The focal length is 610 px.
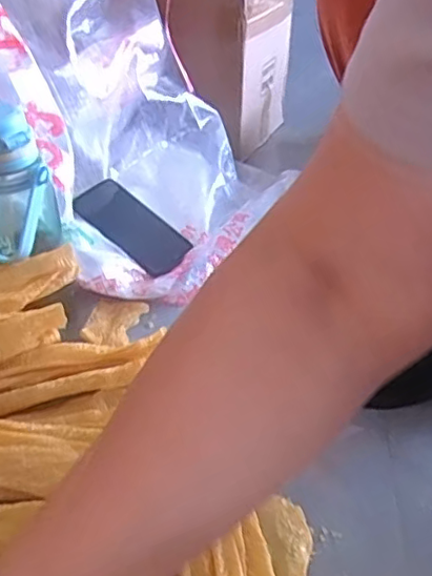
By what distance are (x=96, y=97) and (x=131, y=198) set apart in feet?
0.45

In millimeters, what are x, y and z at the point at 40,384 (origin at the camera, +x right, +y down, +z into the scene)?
(-179, 99, 604)

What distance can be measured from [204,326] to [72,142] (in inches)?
22.93

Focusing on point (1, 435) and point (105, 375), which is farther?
point (105, 375)

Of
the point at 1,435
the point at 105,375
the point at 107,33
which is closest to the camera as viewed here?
the point at 1,435

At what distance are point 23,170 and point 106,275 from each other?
0.18 metres

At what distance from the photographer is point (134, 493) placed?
24.7 centimetres

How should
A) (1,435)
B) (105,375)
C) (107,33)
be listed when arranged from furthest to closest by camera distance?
(107,33), (105,375), (1,435)

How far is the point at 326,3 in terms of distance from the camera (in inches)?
16.83

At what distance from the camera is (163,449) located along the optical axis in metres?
0.25

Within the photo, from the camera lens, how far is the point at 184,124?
91.8cm

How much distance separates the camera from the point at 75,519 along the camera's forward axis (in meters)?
0.25

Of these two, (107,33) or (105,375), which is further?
(107,33)

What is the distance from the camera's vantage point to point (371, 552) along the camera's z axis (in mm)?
507

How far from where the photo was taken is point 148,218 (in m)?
0.83

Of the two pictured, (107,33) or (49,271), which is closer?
(49,271)

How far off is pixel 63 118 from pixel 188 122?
0.23m

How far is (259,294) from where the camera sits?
0.27 metres

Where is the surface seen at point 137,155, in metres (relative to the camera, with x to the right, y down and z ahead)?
(-0.114, -0.186, 0.882)

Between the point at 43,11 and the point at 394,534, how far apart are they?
71.9 centimetres

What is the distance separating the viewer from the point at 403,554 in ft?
1.67

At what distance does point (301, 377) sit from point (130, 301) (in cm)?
50.4

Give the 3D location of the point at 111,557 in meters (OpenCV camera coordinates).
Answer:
(-0.045, 0.115, 0.250)
